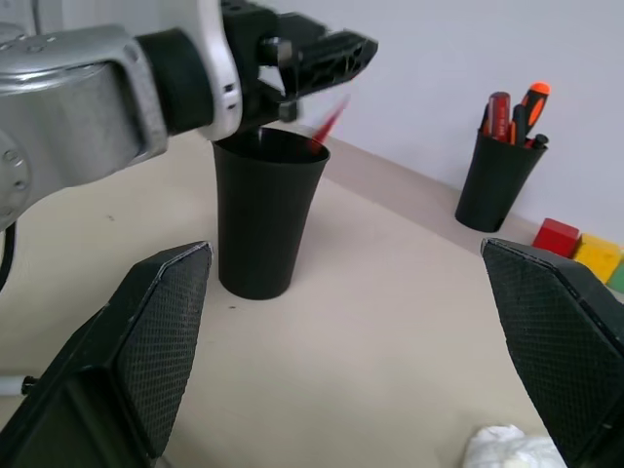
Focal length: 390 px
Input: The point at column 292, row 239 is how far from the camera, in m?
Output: Somewhere near 0.283 m.
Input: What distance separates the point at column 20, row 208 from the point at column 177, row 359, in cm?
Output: It comes to 12.5 cm.
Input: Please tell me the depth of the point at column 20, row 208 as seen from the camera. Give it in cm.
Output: Close to 15.5 cm.
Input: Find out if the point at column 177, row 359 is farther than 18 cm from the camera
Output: No
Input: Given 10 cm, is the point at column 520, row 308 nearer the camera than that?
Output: Yes
